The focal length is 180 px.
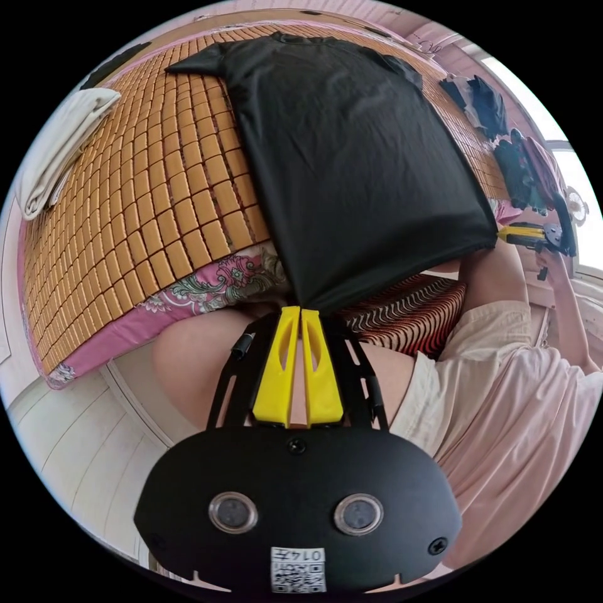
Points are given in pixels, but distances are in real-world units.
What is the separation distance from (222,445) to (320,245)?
0.202 m

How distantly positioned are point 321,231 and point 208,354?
0.615 ft

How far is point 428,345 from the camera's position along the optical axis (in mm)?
260

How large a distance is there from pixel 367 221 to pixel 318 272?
9.7cm

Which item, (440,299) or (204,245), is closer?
(204,245)

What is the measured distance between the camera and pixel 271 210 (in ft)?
0.563

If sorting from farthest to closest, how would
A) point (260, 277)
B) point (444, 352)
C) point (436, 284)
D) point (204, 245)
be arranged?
point (436, 284) > point (444, 352) > point (260, 277) > point (204, 245)

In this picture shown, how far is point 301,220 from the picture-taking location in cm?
18.7

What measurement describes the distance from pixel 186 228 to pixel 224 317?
0.387 ft

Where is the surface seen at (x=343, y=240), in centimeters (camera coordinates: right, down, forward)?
(4.9, -8.3, 20.7)

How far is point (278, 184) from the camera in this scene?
169 mm

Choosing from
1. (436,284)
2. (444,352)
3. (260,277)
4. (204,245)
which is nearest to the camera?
(204,245)

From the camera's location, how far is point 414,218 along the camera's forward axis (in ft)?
0.730

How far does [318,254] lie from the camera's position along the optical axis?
20.3 cm

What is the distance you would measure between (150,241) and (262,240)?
137 mm

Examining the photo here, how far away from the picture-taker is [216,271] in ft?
0.606

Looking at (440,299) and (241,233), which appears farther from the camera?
(440,299)

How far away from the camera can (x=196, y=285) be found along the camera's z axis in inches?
7.28

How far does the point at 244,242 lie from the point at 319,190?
108mm

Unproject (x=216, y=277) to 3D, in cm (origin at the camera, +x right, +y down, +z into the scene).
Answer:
(-10.1, -3.5, 18.9)

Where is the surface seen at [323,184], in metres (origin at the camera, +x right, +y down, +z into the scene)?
(0.024, -0.149, 0.184)

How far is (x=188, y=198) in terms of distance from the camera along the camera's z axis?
0.154 meters

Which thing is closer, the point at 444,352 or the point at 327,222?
the point at 327,222
